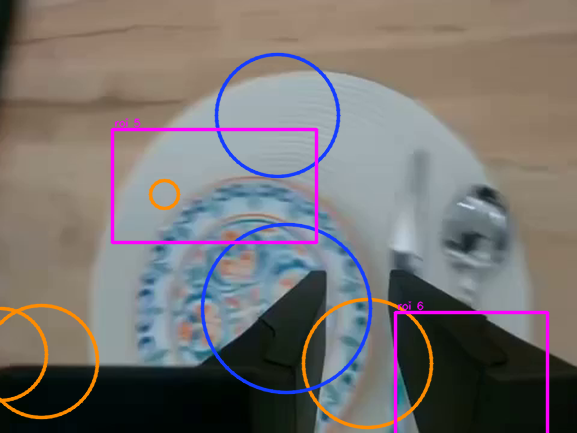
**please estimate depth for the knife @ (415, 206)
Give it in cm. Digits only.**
26.1

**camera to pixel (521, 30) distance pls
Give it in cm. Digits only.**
25.1

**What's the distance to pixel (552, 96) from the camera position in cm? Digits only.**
23.7

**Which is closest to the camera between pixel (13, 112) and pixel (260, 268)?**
pixel (260, 268)

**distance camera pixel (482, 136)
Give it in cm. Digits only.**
25.2

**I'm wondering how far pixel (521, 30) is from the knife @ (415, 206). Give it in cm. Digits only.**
14.0

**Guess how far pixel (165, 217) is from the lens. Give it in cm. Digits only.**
35.5

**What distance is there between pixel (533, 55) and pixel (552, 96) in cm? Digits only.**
3.2

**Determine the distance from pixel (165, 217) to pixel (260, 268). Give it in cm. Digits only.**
11.1

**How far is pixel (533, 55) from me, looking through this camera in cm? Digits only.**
24.6

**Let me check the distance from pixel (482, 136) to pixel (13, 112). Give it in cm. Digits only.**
51.9

